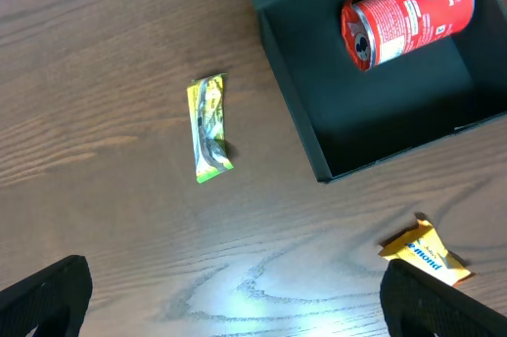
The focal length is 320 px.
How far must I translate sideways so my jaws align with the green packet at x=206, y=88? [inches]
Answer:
left: 1.2
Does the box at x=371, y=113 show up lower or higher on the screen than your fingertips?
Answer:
higher
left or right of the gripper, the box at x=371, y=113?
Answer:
right
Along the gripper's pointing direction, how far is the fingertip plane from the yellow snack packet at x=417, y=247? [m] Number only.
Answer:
0.180
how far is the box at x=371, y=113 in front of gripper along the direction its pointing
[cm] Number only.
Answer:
27.6
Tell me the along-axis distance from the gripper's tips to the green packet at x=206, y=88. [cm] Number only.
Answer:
28.8
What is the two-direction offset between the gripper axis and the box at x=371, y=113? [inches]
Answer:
right: 6.2; down: 1.5
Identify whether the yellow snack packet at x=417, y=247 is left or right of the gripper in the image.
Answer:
right
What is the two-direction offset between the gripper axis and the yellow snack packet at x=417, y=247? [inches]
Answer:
right: 7.4; down: 5.9
